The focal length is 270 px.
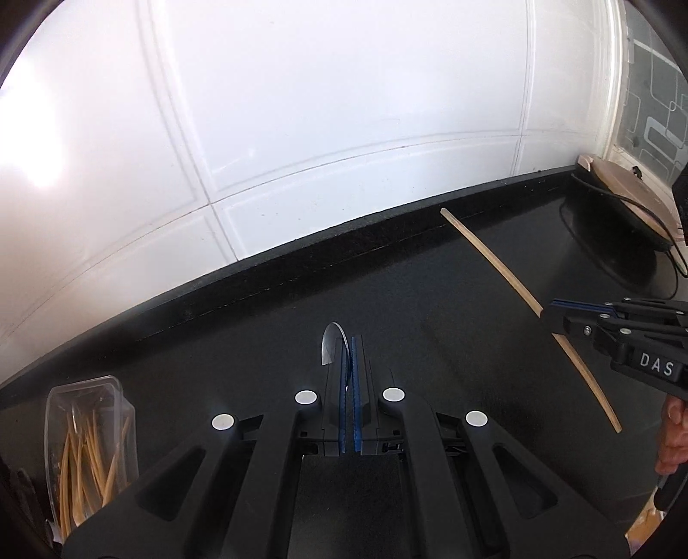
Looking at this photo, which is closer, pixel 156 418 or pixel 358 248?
pixel 156 418

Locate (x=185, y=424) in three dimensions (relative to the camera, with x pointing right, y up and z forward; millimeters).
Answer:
(-153, -136, 197)

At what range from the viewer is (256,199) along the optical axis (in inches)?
11.03

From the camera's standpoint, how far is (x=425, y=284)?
308mm

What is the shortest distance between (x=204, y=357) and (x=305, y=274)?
161 mm

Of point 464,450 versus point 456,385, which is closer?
point 464,450

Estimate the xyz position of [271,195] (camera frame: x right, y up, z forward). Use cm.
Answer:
(-8.2, 10.1, 28.5)

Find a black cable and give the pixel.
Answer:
[618,195]

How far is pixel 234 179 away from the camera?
0.831ft

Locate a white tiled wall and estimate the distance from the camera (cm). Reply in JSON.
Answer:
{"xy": [301, 129], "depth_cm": 24.9}

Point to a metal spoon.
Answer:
[328, 345]

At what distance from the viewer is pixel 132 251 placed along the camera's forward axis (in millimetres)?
242

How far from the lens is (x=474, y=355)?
0.237 m

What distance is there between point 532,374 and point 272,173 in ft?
1.157

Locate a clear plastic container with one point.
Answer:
[93,452]

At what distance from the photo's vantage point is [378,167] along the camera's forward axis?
0.314m

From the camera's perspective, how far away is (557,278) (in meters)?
0.303

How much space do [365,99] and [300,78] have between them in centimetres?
7.9

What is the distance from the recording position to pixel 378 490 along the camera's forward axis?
16.0cm

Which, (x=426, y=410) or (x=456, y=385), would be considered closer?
(x=426, y=410)

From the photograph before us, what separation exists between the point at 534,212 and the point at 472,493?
564mm
